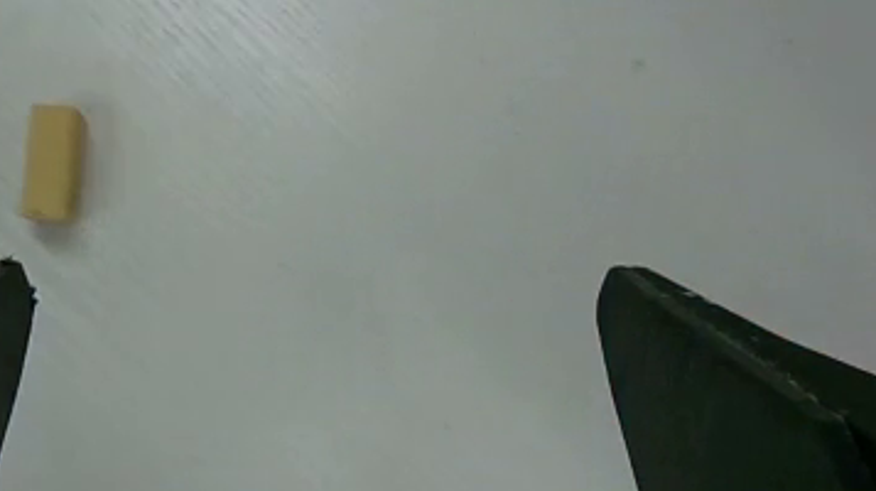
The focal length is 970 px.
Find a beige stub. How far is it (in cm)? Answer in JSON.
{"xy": [57, 128], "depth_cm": 26.9}
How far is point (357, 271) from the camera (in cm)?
29.3
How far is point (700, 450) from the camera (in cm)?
11.0
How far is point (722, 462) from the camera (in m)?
0.104
